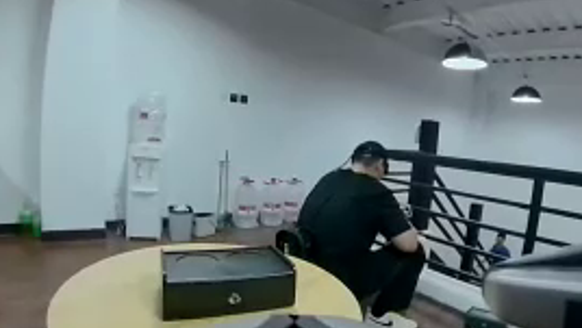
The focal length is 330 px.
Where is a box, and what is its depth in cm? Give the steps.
Position in the image: (226, 283)
Edges: (162, 286), (295, 281)
Size in the image = sqrt((295 - 162)^2 + (286 - 281)^2) = 133 px
Real size: about 23.2 cm
Depth = focal length * real size / size in the image = 330 * 23.2 / 133 = 57.6 cm
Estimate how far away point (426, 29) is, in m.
5.13
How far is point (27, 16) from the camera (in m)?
2.20
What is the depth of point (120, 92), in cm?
273.1
